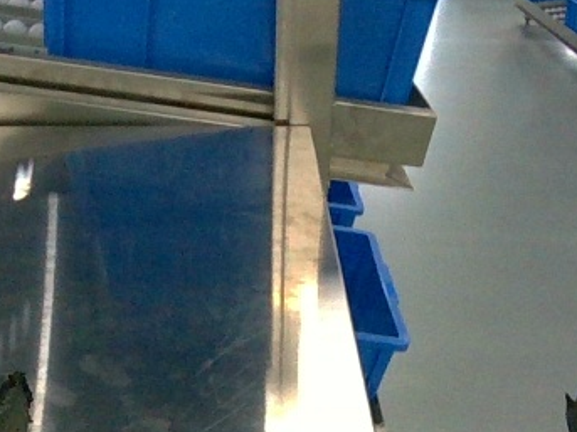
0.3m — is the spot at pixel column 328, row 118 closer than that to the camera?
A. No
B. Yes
A.
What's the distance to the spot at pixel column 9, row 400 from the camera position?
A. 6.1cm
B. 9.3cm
B.
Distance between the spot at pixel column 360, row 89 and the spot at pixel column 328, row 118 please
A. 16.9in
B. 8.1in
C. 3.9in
C.
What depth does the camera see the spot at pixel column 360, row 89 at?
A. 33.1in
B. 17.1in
A.
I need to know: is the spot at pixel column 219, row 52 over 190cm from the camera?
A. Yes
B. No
B.
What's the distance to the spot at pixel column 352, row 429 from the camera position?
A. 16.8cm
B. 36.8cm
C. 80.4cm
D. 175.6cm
B.
